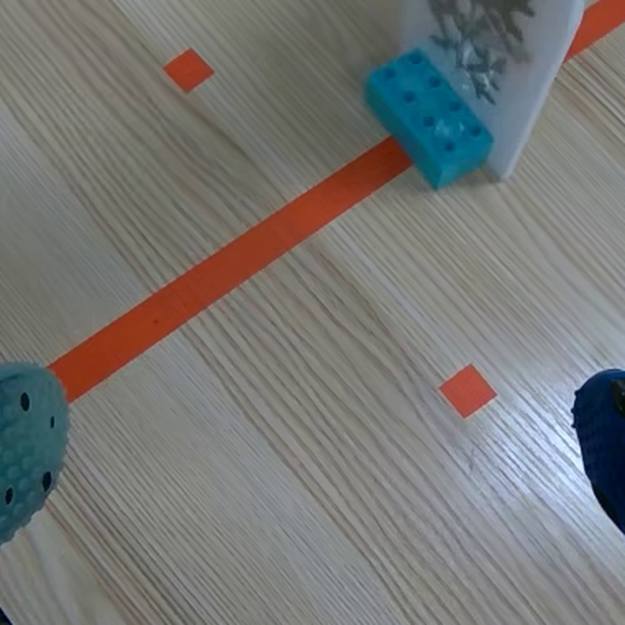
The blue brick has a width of 4 centimeters.
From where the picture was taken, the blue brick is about 31 centimeters away.
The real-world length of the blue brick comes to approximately 7 centimeters.
